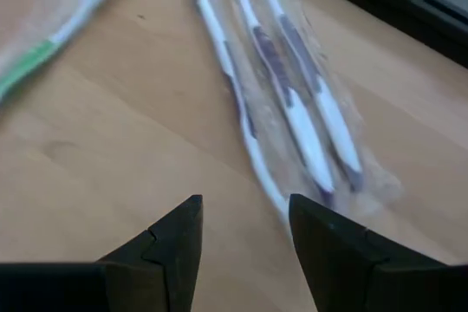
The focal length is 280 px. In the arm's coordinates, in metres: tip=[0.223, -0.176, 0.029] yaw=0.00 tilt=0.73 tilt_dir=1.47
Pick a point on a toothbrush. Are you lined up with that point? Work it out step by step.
Toothbrush: at (296, 113)
Spot straight below the gripper: (232, 218)
Offset right in the picture ≈ 0.035 m
Offset up in the picture ≈ 0.057 m
Picture right, in the arm's axes = (cos(yaw), sin(yaw)) = (cos(0.00), sin(0.00)) = (1.000, 0.000)
Picture up, in the arm's axes = (-sin(yaw), cos(yaw)) = (0.000, 1.000)
Move = offset right × picture right + offset up × picture up = 0.035 × (1.000, 0.000) + 0.057 × (0.000, 1.000) = (0.035, 0.057) m
New position = tip + move = (0.223, -0.176) + (0.035, 0.057) = (0.258, -0.119) m
Length of the move = √(0.035² + 0.057²) = 0.067 m
Lined up (within 0.02 m)? 0.067 ≥ 0.02, so no
